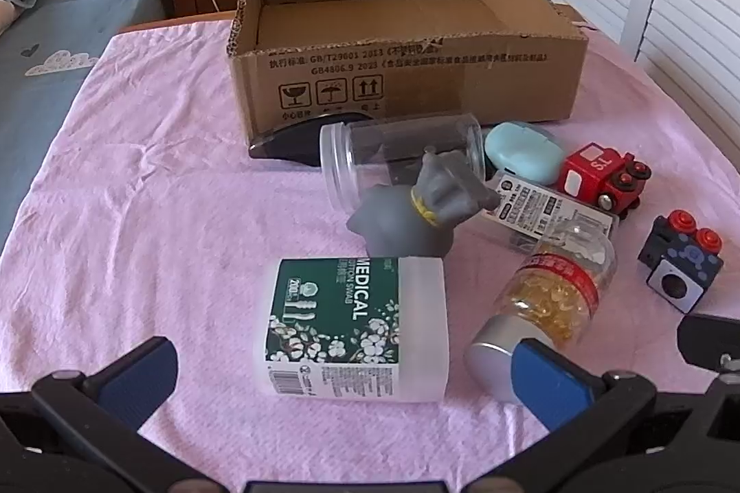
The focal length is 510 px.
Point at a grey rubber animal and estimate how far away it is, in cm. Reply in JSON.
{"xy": [402, 220], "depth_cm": 25.2}
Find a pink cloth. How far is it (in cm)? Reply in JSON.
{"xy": [150, 226], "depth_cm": 31.0}
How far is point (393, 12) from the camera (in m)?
0.494
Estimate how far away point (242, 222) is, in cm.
31.1
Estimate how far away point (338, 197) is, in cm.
28.6
